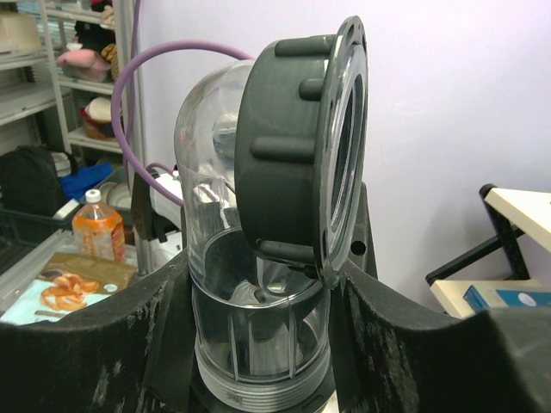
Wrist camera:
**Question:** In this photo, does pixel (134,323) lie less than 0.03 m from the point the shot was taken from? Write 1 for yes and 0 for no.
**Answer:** 0

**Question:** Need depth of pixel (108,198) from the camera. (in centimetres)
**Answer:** 217.5 cm

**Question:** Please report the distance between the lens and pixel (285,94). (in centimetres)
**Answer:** 7.6 cm

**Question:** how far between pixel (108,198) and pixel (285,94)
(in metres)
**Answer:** 2.370 m

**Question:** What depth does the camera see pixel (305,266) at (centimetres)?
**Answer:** 7.9 cm

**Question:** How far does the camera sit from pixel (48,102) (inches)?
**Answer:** 90.0 in

